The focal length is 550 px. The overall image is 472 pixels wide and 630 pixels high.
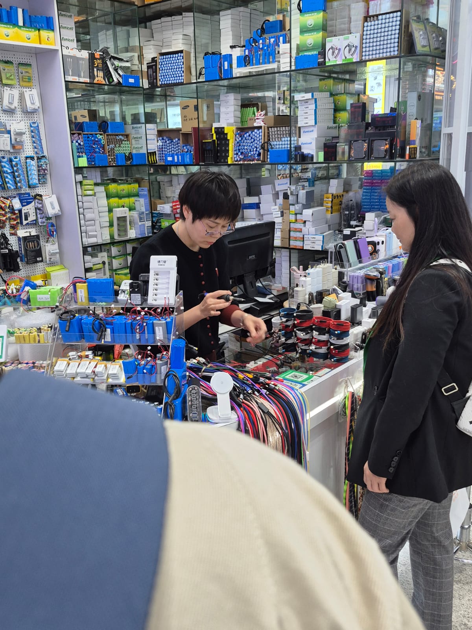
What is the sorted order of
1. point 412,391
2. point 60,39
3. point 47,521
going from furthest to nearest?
point 60,39 > point 412,391 > point 47,521

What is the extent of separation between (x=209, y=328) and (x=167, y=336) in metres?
0.73

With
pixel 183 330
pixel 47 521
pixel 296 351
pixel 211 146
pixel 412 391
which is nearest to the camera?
pixel 47 521

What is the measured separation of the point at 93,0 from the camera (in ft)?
17.6

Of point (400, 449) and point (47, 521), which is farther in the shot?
point (400, 449)

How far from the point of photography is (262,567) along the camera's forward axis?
344 mm

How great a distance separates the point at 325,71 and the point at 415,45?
33.3 inches

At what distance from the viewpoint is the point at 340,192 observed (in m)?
5.01

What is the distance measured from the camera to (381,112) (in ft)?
14.7

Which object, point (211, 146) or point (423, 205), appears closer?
point (423, 205)

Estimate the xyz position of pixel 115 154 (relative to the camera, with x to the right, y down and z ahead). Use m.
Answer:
(-1.21, -1.61, 5.49)

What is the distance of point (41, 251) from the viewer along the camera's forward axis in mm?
4695

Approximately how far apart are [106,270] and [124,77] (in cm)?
195

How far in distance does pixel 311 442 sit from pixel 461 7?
288 cm

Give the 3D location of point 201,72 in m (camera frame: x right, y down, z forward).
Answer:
(-0.36, -2.51, 5.67)

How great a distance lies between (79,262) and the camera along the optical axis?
4805 millimetres

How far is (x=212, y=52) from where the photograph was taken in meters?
5.74

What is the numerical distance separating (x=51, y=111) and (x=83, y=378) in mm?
3420

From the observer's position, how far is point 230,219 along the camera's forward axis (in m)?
2.47

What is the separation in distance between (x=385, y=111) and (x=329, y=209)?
3.20 feet

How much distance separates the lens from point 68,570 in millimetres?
335

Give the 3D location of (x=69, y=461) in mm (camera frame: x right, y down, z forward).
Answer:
(-105, 93, 346)
